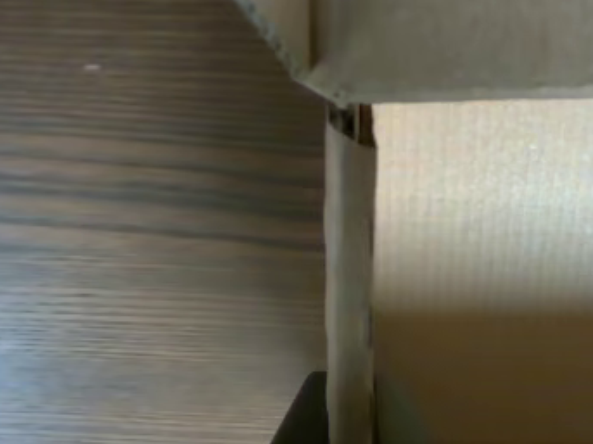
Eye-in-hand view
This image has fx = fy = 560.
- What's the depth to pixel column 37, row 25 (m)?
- 0.151 m.
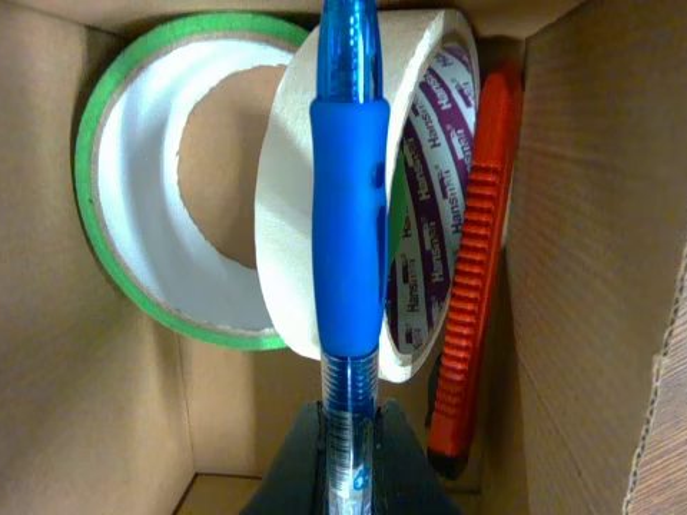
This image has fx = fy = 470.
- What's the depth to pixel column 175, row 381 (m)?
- 0.196 m.
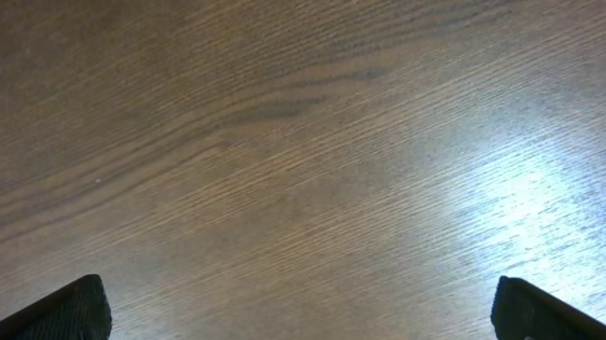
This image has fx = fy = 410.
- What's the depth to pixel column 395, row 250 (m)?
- 0.261 m.
